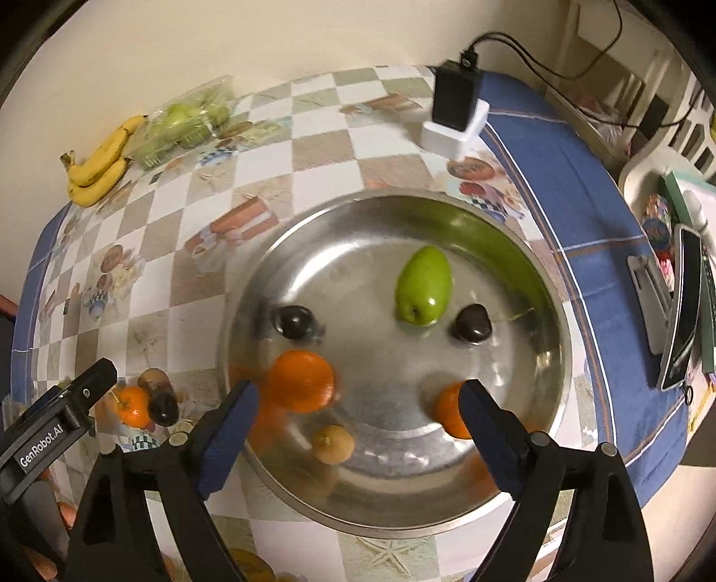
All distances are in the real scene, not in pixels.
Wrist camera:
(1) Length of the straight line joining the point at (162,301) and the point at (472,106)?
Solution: roughly 35.1 cm
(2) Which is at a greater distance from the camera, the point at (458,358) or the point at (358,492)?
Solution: the point at (458,358)
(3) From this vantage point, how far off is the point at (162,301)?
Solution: roughly 22.0 cm
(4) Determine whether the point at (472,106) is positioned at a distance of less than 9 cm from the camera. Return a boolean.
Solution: false
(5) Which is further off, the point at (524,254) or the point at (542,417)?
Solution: the point at (524,254)
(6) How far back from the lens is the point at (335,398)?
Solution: roughly 18.1 cm
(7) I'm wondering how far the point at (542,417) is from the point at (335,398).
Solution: roughly 14.3 cm
